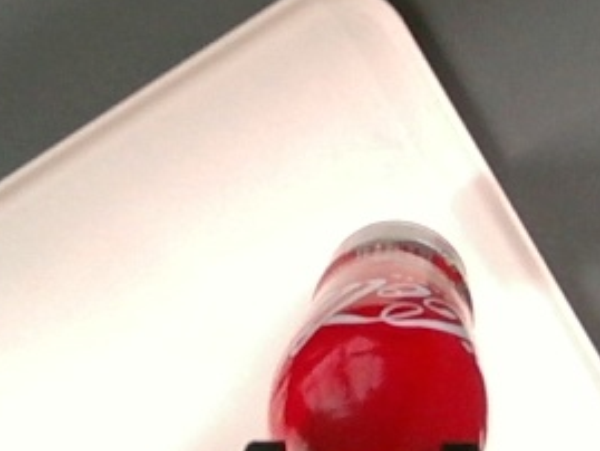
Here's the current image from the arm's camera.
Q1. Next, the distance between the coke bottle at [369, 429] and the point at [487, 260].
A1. It's about 21.6 centimetres.

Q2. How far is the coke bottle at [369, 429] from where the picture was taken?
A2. Somewhere near 15.3 centimetres.

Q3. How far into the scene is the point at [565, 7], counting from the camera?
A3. I'd estimate 33.3 centimetres.

